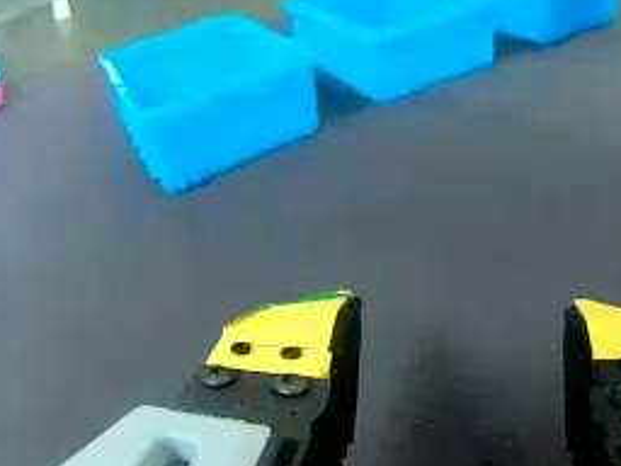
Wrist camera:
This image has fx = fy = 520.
| less depth (pixel (95,23) vs pixel (442,367)) | pixel (442,367) |
| pixel (255,61) depth (centimetres) | 36.3 |
| depth to pixel (195,258) (centimetres) | 24.4 |
| range delta pixel (568,173) minus pixel (367,406) (centimetres) | 7.0 |
| pixel (173,59) distance to camera (centimetres) | 39.6 |
